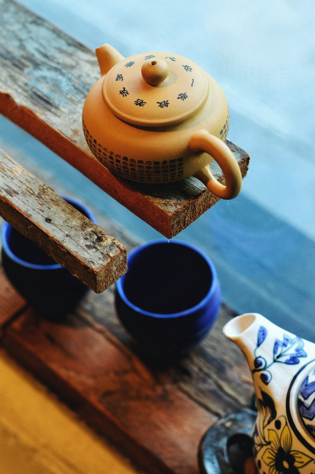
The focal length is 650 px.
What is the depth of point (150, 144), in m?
0.41
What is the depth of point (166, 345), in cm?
58.2
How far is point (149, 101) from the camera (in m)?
0.41
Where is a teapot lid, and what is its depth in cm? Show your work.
Pixel: (155, 89)
Edges: (102, 91), (208, 87)
Size in the image = √((208 - 102)² + (91 - 87)²) = 106 px
Physical size ≈ 6.8 cm
Distance = focal length × physical size / size in the image = 650 × 6.8 / 106 = 41.7 cm
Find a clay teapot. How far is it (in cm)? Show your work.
Pixel: (159, 121)
Edges: (99, 79), (240, 176)
Size in the image = √((240 - 99)² + (176 - 79)²) = 171 px
Physical size ≈ 11.0 cm
Distance = focal length × physical size / size in the image = 650 × 11.0 / 171 = 41.8 cm
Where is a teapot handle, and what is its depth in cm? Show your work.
Pixel: (222, 162)
Edges: (200, 131), (233, 197)
Size in the image = √((233 - 200)² + (197 - 131)²) = 74 px
Physical size ≈ 4.7 cm
Distance = focal length × physical size / size in the image = 650 × 4.7 / 74 = 41.3 cm
